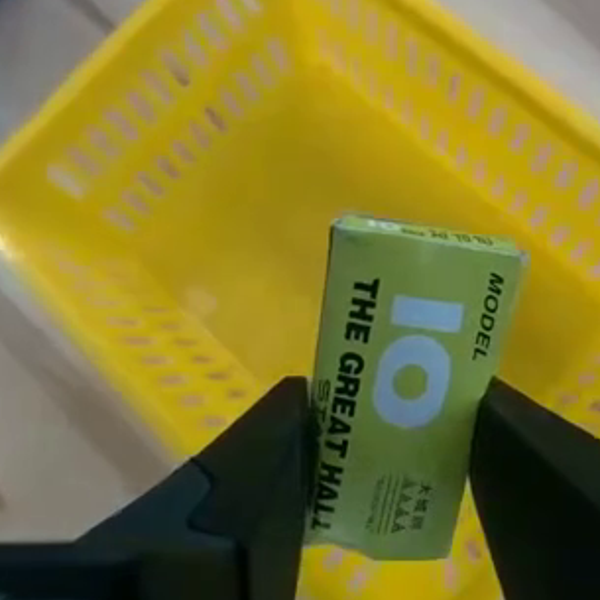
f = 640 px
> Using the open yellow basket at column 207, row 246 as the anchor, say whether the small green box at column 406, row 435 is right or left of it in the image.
right
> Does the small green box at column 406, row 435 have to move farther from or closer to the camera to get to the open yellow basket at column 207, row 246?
farther
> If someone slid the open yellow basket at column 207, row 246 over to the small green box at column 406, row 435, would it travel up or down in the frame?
down
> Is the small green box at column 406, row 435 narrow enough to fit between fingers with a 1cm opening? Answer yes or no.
No
